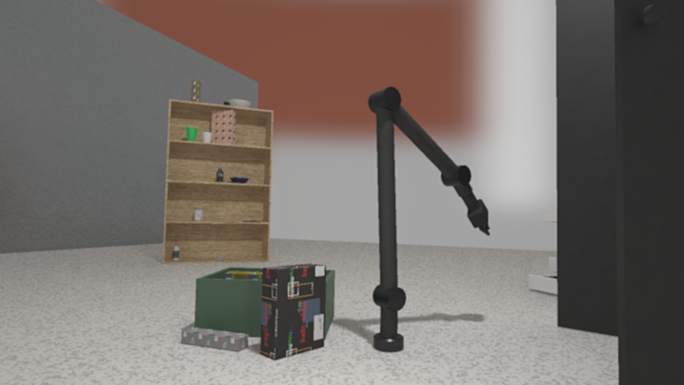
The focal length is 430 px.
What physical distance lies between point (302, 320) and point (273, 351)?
111mm

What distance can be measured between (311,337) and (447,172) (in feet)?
2.12

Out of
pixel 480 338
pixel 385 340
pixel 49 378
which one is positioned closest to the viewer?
pixel 49 378

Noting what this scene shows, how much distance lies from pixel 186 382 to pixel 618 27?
1.03 m

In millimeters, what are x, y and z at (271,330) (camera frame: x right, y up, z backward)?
(-181, -356, -1099)

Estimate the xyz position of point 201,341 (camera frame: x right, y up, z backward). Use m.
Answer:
(-0.390, -0.413, -1.190)

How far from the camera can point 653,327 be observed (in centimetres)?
55.4

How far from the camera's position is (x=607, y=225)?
4.539 ft

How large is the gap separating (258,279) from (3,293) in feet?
4.45

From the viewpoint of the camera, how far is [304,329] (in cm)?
115.5

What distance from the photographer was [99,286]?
212.5cm

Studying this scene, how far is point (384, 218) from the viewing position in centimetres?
119.5

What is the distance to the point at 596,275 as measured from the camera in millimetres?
1396

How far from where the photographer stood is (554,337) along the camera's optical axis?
1.33 m

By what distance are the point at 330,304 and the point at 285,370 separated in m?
0.41

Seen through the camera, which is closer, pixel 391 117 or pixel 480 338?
pixel 391 117

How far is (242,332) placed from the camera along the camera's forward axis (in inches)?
50.85

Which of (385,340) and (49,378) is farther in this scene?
(385,340)

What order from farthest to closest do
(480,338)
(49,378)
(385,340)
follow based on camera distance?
(480,338) → (385,340) → (49,378)

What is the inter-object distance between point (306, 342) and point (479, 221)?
2.213 feet

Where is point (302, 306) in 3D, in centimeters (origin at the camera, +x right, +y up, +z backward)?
(-10.6, -30.8, -115.3)

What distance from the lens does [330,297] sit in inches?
55.71
